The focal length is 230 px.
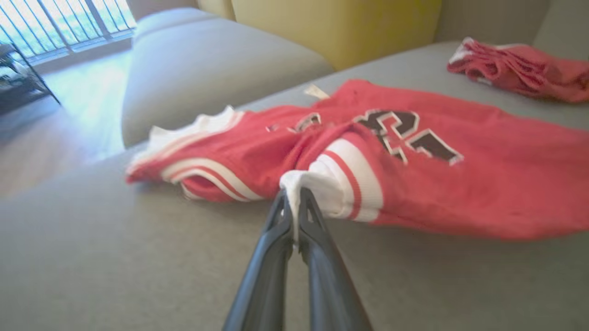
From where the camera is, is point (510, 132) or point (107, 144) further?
point (107, 144)

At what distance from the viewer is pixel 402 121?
22.7cm

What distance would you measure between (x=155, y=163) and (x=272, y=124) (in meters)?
0.121

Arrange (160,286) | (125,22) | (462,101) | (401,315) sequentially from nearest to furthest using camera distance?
(401,315)
(160,286)
(462,101)
(125,22)

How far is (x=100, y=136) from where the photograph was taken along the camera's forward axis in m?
1.167

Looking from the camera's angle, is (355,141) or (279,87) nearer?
(355,141)

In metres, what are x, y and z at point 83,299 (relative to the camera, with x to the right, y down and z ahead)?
(-0.158, 0.093, 0.159)

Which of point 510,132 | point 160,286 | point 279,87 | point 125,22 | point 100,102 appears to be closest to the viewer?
point 160,286

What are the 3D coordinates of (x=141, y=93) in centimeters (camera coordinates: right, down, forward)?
(-37.4, -20.0, 53.7)

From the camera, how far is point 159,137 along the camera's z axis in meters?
0.307

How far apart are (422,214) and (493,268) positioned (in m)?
0.069

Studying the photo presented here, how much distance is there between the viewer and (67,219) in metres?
0.223

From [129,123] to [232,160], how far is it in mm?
444

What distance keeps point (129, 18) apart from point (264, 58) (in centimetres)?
346.2

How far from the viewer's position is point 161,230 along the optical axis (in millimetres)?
195

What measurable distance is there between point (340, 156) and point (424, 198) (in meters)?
0.066

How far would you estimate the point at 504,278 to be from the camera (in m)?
0.144

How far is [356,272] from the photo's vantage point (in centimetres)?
15.5

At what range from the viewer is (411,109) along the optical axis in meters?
0.248

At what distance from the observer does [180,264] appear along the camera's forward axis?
0.558 feet

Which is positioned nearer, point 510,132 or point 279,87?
point 510,132

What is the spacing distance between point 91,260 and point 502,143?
361mm

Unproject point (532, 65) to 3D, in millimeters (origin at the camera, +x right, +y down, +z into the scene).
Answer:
(297, -137, 264)
